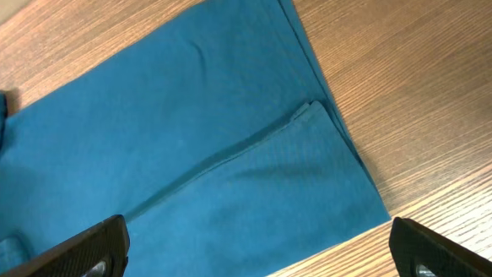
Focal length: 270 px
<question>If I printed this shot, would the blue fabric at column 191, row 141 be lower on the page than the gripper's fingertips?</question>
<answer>No.</answer>
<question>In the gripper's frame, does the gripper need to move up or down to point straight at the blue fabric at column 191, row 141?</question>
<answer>The gripper should go down.</answer>
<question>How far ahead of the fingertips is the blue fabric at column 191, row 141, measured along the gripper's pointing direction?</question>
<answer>Estimated 0.24 metres.</answer>
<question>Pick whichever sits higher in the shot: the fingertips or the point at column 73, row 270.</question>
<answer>The fingertips are higher in the shot.</answer>
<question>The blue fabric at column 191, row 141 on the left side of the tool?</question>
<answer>yes</answer>
